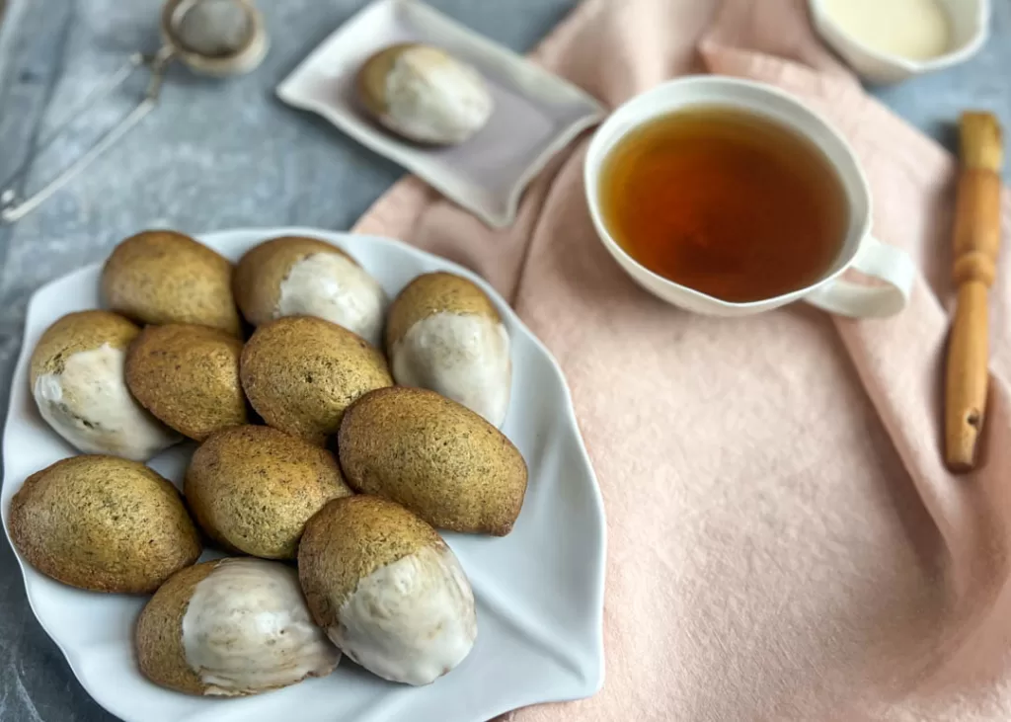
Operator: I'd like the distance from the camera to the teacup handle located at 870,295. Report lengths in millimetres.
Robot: 534 mm
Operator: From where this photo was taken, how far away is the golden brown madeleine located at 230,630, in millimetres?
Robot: 441 mm
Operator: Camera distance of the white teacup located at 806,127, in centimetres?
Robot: 55.2 cm
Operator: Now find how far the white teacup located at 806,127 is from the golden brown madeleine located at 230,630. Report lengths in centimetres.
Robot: 29.5 cm
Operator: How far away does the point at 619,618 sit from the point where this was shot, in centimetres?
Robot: 49.4 cm
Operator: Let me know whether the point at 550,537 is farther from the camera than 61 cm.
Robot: no
